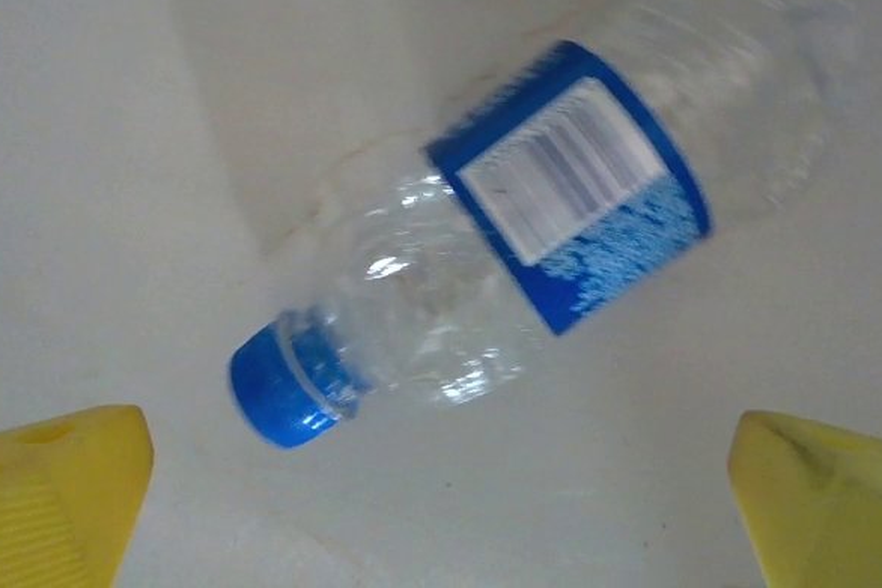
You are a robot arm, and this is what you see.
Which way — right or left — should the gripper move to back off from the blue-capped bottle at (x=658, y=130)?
left
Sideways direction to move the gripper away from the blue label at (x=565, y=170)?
left
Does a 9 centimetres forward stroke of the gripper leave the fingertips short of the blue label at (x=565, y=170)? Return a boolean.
False
